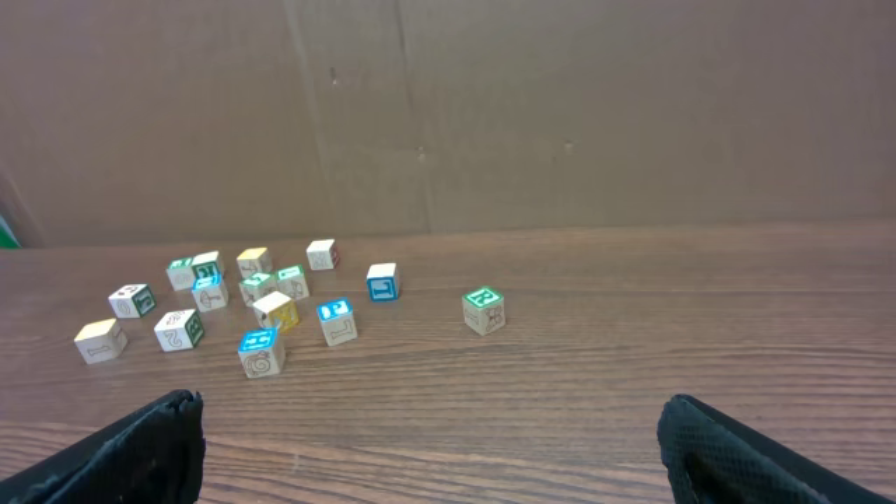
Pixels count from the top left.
**How far ahead of the fingertips is the blue-faced cube at <262, 352>, measured along the gripper's pointing direction?**
approximately 9.7 inches

**The green-faced cube at <483, 301>, left or right of the fingertips, and how much?**
right: 1.4 inches

**Depth estimate for the green-faced cube at <483, 301>, please.**
approximately 16.4 inches

**gripper to the blue-faced cube at <262, 352>: go left or go right?**
left

